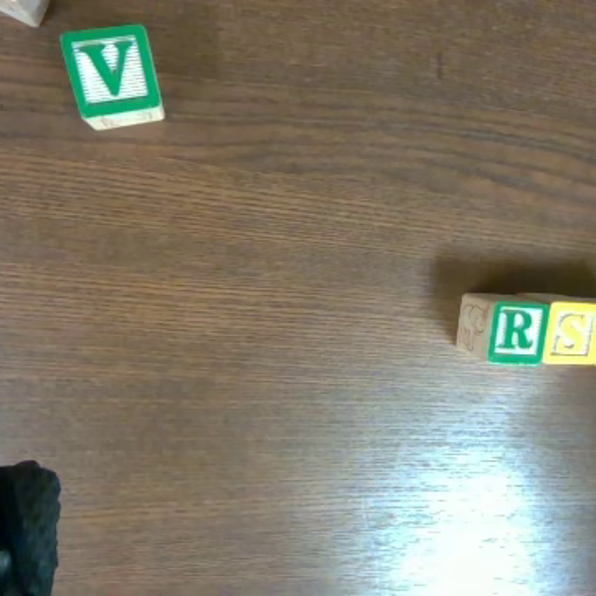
The sideways and vertical offset from the gripper's axis to the green-topped cube seen at 106,52 is 7.8 cm to the left and 6.7 cm up.
The axial distance from the jaws to the green-topped cube seen at 106,52 is 14.4 cm.
